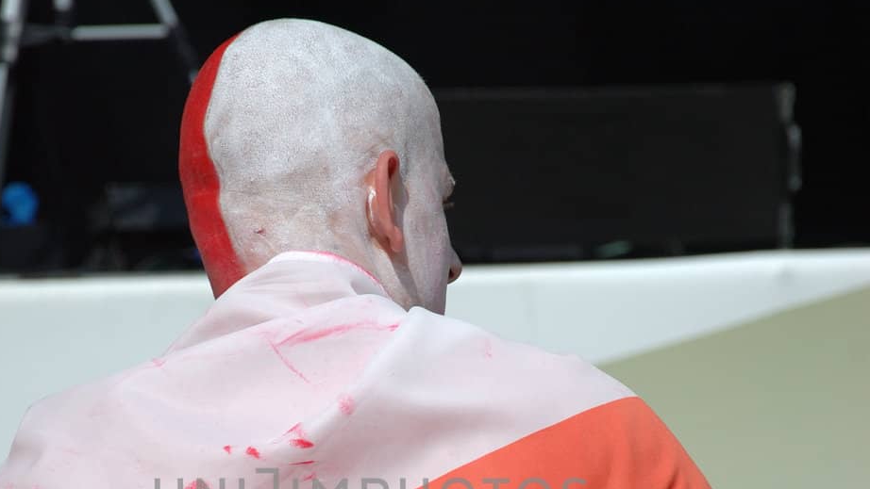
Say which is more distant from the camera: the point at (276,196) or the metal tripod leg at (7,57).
The metal tripod leg at (7,57), I'd say.
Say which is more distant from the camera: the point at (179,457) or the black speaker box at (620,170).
The black speaker box at (620,170), I'd say.
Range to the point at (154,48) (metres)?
Close to 4.047 m.
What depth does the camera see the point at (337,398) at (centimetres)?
The camera is 213.4 cm from the point at (337,398).
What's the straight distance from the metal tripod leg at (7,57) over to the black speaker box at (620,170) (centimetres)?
Best guess: 105.4 cm.
